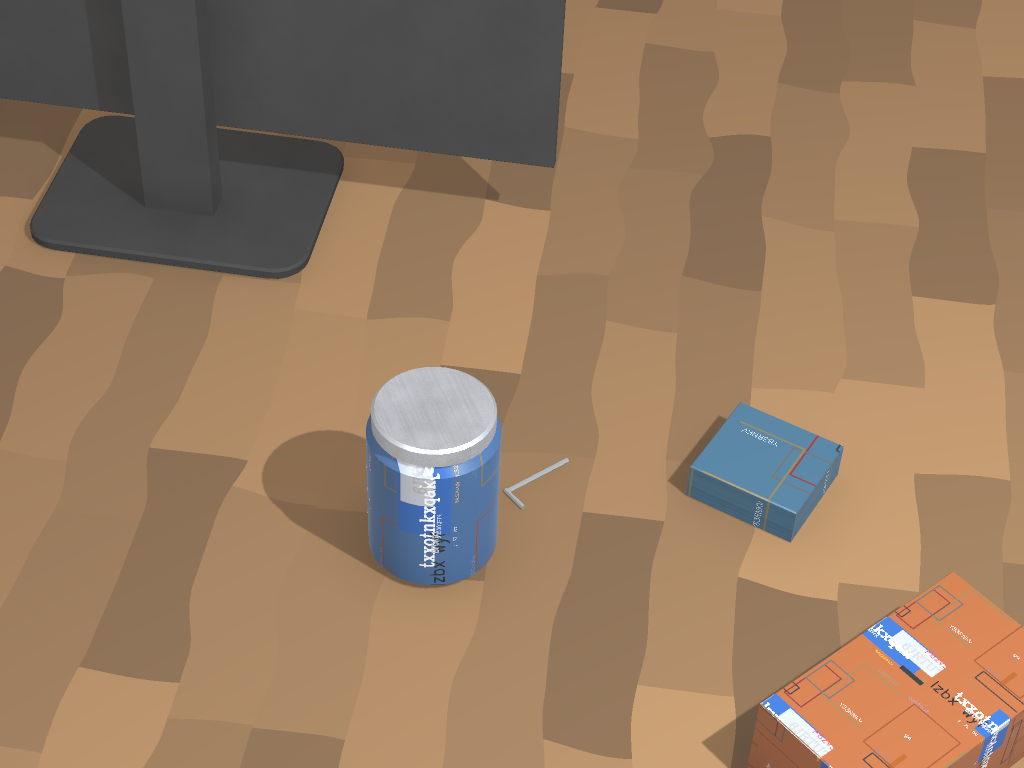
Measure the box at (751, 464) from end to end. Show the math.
Real span ≈ 8.5 cm
Opposite edges: (707, 444), (822, 496)
Span in pixels = √((822 - 707)² + (496 - 444)²) = 126 px
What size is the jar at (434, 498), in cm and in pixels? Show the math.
Real span ≈ 14.1 cm
Opposite edges: (434, 367), (434, 584)
Span in pixels = 584 - 367 = 217 px
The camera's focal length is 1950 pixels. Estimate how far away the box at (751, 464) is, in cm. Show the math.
Distance = focal length × real span / span in pixels = 1950 × 8.5 / 126 = 131.5 cm
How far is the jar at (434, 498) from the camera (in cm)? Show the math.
Distance = focal length × real span / span in pixels = 1950 × 14.1 / 217 = 126.7 cm
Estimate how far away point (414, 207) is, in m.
1.553
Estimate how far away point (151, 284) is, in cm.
147.4
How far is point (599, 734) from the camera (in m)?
1.184
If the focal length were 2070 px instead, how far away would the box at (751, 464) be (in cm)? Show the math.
Distance = focal length × real span / span in pixels = 2070 × 8.5 / 126 = 139.6 cm
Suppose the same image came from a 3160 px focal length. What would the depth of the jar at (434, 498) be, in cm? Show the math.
Distance = focal length × real span / span in pixels = 3160 × 14.1 / 217 = 205.3 cm
